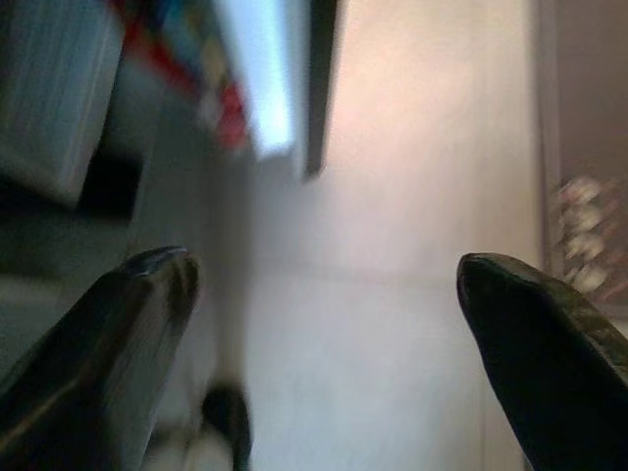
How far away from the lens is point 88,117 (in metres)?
0.655

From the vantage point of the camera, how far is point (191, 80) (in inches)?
18.25

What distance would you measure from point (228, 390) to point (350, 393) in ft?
0.628

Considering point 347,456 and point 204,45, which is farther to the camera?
point 347,456

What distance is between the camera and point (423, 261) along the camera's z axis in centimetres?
66.7

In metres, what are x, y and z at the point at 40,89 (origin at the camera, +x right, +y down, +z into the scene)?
(-0.408, -0.211, 0.593)

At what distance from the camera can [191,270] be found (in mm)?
97

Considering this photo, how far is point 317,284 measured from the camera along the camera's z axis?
2.148 ft

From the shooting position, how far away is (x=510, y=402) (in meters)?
0.080

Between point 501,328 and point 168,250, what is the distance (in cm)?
7.2

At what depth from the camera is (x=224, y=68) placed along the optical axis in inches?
17.56

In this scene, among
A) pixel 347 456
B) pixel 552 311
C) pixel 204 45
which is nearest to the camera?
pixel 552 311

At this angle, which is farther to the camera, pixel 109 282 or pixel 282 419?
pixel 282 419

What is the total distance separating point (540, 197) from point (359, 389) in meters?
0.454

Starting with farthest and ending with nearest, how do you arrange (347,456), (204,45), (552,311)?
(347,456)
(204,45)
(552,311)

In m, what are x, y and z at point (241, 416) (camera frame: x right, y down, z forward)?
(-0.111, 0.286, 0.612)

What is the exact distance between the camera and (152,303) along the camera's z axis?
0.073 metres

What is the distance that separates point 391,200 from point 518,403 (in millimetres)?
627

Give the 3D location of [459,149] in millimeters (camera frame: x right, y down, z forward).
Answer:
(264, -147, 718)

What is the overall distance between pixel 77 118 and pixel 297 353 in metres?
0.517

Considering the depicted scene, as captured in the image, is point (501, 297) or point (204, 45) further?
point (204, 45)

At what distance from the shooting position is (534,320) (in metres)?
0.071

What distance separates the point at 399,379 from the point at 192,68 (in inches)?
20.80
